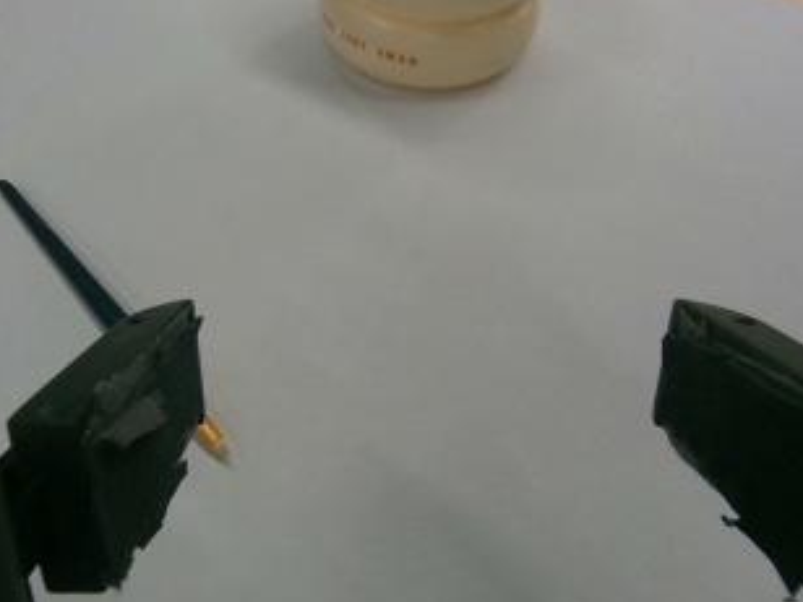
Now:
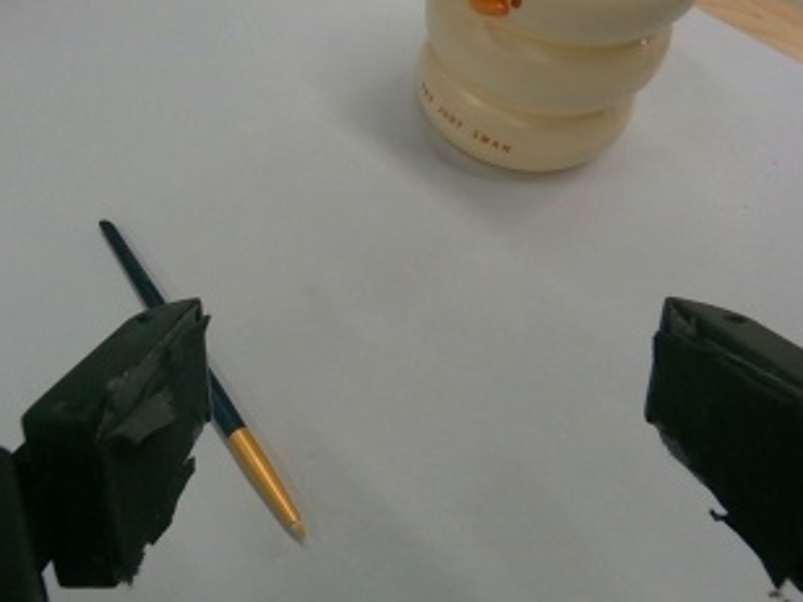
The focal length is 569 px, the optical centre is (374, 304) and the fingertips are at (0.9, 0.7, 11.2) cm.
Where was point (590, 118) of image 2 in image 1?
[502, 16]
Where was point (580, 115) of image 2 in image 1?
[491, 14]
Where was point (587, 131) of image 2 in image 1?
[500, 33]
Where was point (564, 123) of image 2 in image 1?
[469, 27]
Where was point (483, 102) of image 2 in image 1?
[387, 20]
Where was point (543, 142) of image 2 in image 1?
[454, 51]
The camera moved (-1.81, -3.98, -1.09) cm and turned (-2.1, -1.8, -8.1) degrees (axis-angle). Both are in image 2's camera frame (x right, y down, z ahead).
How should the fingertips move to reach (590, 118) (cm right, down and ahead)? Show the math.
Match in image 1: (502, 16)
Lens distortion: small
With the camera's turn undone = (502, 16) rotated by (2.1, 1.8, 8.1) degrees = (566, 10)
Disparity in y = 10 - 118 = -108 px
Pixels from centre = 10 - 304 = -294 px
Depth = (focal length × move down - pixels from centre × move ahead) / disparity = (569 × (-3.98) - (-294) × (-1.09)) / (-108) = (-2264.62 - 320.46) / (-108) = -2585.08 / (-108) = 23.9 cm
Right of the camera = (x - centre x) × depth / focal length = (590 - 374) × 23.9 / 569 = 9.1 cm
Down from the camera = (y - centre y) × depth / focal length = (118 - 304) × 23.9 / 569 = -7.8 cm
From the fingertips = (right, down, depth) - fingertips = (9.1, -7.8, 23.9) - (0.9, 0.7, 11.2) = (8.2, -8.5, 12.7) cm
Is that point where the fingertips would close? no
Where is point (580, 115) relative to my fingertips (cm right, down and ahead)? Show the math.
Match in image 1: (491, 14)
Lens distortion: small
With the camera's turn undone = (491, 14) rotated by (2.1, 1.8, 8.1) degrees = (555, 6)
Disparity in y = 6 - 115 = -109 px
Pixels from centre = 6 - 304 = -298 px
Depth = (focal length × move down - pixels from centre × move ahead) / disparity = (569 × (-3.98) - (-298) × (-1.09)) / (-109) = (-2264.62 - 324.82) / (-109) = -2589.44 / (-109) = 23.8 cm
Right of the camera = (x - centre x) × depth / focal length = (580 - 374) × 23.8 / 569 = 8.6 cm
Down from the camera = (y - centre y) × depth / focal length = (115 - 304) × 23.8 / 569 = -7.9 cm
From the fingertips = (right, down, depth) - fingertips = (8.6, -7.9, 23.8) - (0.9, 0.7, 11.2) = (7.7, -8.6, 12.6) cm
Is that point where the fingertips would close? no
